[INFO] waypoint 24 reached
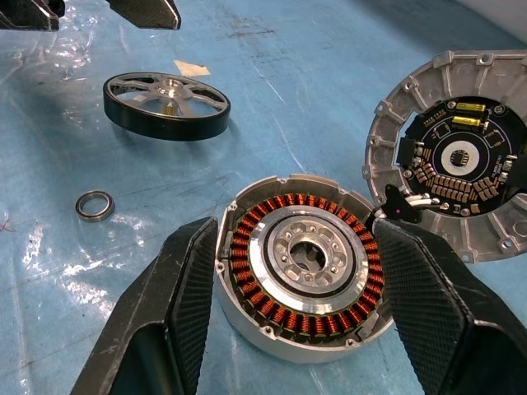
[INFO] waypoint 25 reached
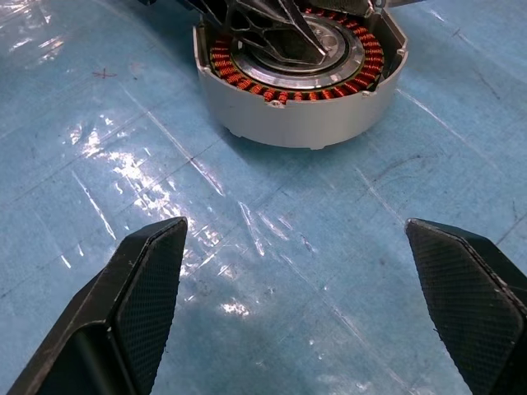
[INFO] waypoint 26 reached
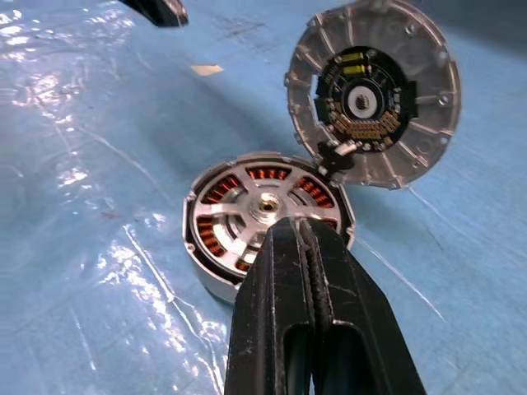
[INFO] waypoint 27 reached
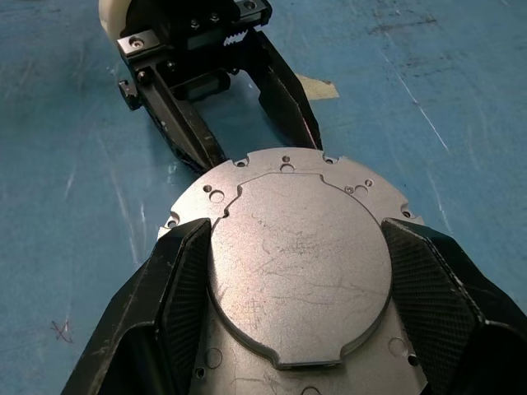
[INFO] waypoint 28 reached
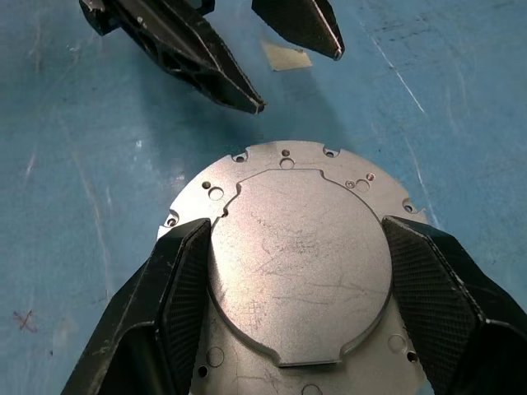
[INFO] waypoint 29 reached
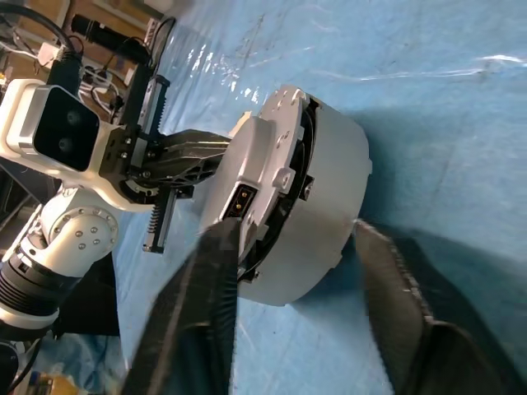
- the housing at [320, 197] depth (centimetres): 10.7
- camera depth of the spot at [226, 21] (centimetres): 38.7
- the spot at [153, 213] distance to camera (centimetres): 22.3
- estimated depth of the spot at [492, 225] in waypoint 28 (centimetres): 15.1
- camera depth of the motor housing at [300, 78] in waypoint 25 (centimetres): 13.6
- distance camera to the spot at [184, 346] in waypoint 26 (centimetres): 16.5
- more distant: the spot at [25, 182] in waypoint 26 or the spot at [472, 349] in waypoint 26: spot at [25, 182] in waypoint 26
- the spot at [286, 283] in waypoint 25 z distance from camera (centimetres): 13.3
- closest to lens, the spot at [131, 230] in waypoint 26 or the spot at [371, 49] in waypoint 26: spot at [371, 49] in waypoint 26
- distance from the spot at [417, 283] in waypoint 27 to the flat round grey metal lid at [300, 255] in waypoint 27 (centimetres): 3.1
